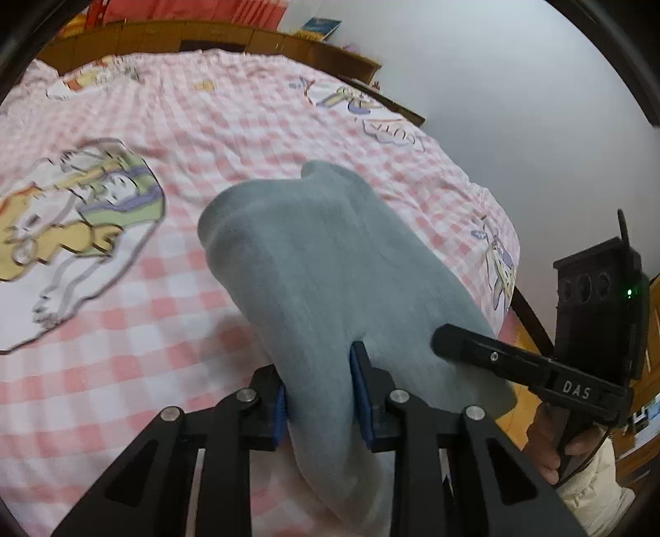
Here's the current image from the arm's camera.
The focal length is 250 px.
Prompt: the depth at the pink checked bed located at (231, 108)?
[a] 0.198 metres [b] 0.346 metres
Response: [b]

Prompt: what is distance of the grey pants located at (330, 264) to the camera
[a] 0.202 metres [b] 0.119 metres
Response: [b]

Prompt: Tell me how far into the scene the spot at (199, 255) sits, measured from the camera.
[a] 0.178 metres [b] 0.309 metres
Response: [a]

